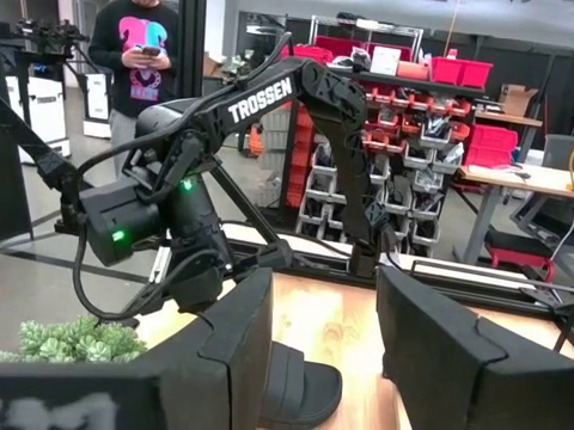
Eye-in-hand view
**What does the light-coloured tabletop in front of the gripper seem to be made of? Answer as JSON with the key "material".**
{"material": "wood"}

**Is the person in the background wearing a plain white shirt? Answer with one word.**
No

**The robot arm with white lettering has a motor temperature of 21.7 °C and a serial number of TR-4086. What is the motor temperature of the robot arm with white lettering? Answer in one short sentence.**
The motor temperature is 21.7 °C.

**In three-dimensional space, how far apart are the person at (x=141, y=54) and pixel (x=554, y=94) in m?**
3.71 metres

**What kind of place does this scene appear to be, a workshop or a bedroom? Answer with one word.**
Workshop

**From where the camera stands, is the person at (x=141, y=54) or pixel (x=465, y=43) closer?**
the person at (x=141, y=54)

